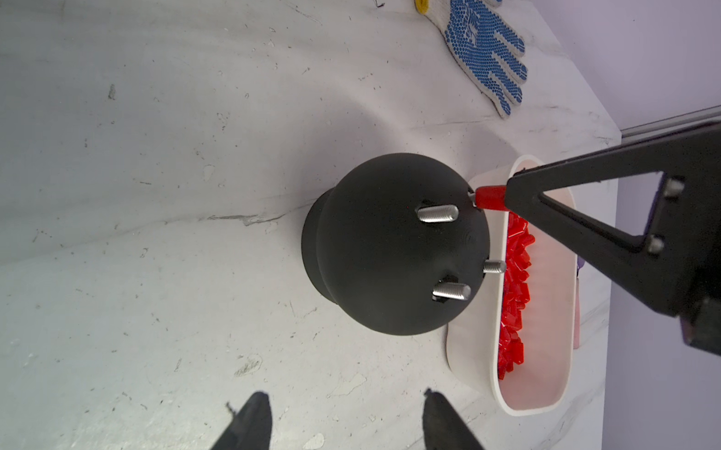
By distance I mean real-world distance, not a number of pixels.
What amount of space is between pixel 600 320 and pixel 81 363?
2.481 feet

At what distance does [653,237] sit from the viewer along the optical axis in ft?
0.410

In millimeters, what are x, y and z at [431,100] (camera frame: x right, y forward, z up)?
(76, 344, 126)

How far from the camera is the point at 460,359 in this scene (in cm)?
31.2

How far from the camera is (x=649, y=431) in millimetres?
579

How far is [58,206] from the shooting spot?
0.534 ft

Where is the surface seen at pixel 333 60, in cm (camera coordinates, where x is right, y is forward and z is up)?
(-2.4, 27.2, 13.3)

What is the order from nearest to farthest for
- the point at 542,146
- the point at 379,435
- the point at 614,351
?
the point at 379,435
the point at 542,146
the point at 614,351

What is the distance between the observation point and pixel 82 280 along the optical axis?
16.6cm

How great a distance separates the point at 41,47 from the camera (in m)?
0.164

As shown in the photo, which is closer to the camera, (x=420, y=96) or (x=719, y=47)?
(x=420, y=96)

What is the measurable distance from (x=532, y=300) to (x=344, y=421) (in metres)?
0.289

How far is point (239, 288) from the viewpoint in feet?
0.705

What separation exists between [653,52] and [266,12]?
26.29 inches

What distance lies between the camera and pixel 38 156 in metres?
0.160

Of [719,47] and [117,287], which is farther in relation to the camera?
[719,47]

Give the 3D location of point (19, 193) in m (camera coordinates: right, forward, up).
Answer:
(-0.176, 0.155, 0.015)

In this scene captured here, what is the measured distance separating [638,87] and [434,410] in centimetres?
80.9

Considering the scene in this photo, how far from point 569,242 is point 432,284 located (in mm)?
67

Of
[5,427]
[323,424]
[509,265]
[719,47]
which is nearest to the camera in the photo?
[5,427]

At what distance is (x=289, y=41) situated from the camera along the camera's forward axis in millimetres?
249

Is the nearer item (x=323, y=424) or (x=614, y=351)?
(x=323, y=424)

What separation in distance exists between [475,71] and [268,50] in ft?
0.859
